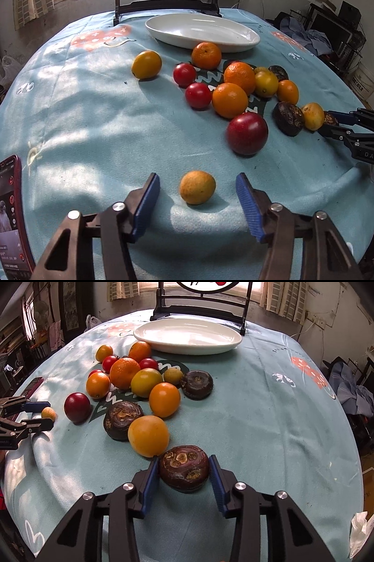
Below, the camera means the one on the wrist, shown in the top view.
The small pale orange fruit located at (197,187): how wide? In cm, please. 2.6
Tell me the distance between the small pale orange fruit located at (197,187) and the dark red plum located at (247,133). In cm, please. 6.2
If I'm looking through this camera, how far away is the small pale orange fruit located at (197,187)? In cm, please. 10.6
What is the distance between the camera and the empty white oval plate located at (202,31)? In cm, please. 34.2
